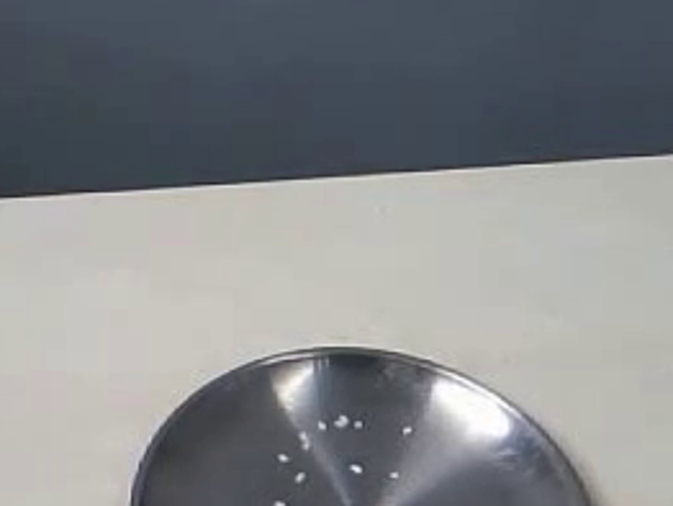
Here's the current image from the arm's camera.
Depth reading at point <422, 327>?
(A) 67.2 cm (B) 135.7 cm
A

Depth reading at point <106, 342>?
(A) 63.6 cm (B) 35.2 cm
A

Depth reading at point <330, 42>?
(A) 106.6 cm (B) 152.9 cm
A

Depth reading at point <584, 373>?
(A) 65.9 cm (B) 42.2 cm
A

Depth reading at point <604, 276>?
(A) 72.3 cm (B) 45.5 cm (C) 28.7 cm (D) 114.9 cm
A

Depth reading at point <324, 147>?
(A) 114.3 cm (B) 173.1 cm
A

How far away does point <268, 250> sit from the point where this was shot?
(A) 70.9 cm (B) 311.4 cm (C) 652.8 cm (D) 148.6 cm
A

